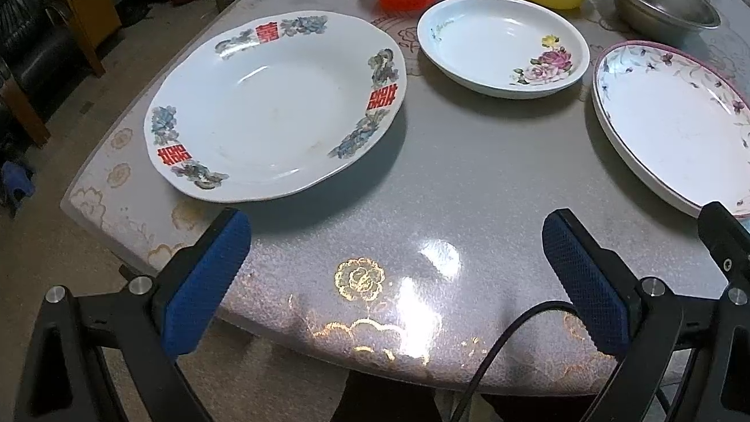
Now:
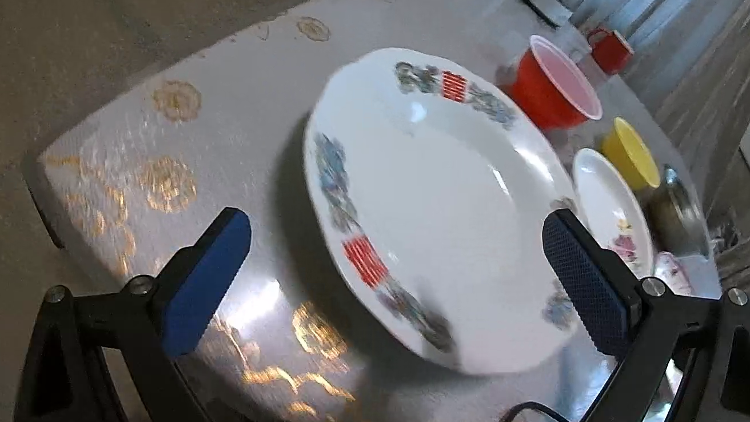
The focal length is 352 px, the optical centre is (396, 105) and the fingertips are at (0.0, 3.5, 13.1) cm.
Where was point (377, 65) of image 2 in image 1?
[202, 54]
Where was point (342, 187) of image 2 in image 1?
[169, 126]
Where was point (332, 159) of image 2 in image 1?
[164, 116]
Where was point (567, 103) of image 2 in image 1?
out of view
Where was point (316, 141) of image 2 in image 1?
[154, 111]
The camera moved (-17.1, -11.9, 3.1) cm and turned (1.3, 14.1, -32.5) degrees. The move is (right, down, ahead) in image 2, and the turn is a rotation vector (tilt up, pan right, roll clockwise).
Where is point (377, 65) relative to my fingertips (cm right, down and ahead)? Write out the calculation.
In image 1: (202, 54)
Lens distortion: too large to triangulate
Estimated depth ≈ 19.9 cm
Right of the camera = (x - centre x) · depth / focal length = (377 - 396) · 19.9 / 352 = -1.1 cm
Down from the camera = (y - centre y) · depth / focal length = (65 - 105) · 19.9 / 352 = -2.3 cm
From the fingertips = (right, down, depth) - fingertips = (-1.1, -2.3, 19.9) - (0.0, 3.5, 13.1) = (-1.1, -5.8, 6.8) cm
Would the fingertips close on that exact spot? no
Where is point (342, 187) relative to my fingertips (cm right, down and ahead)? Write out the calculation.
In image 1: (169, 126)
Lens distortion: too large to triangulate
Estimated depth ≈ 14.1 cm
Right of the camera = (x - centre x) · depth / focal length = (342 - 396) · 14.1 / 352 = -2.2 cm
Down from the camera = (y - centre y) · depth / focal length = (187 - 105) · 14.1 / 352 = 3.3 cm
From the fingertips = (right, down, depth) - fingertips = (-2.2, 3.3, 14.1) - (0.0, 3.5, 13.1) = (-2.2, -0.2, 1.0) cm
Would the fingertips close on that exact spot? maybe
